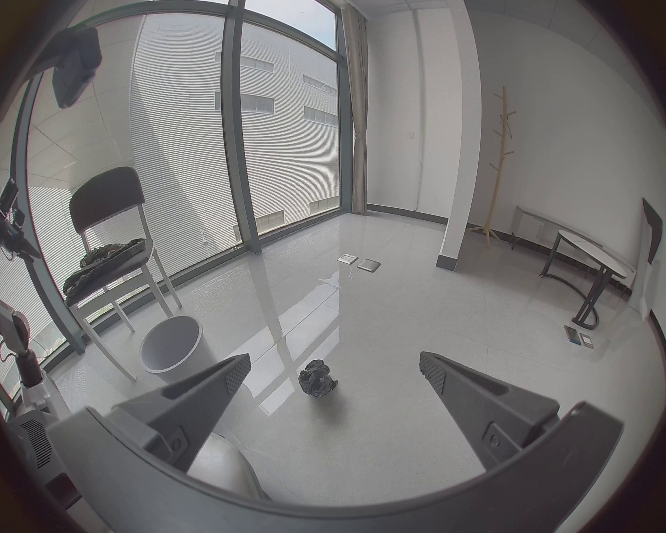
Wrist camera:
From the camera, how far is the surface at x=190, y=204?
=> approx. 102 centimetres
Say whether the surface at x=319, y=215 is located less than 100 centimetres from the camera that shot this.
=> no
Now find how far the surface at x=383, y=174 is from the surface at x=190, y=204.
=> approx. 222 centimetres
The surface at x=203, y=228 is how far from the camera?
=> approx. 114 centimetres
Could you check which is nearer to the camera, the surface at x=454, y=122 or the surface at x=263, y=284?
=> the surface at x=263, y=284
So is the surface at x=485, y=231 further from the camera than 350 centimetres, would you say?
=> no
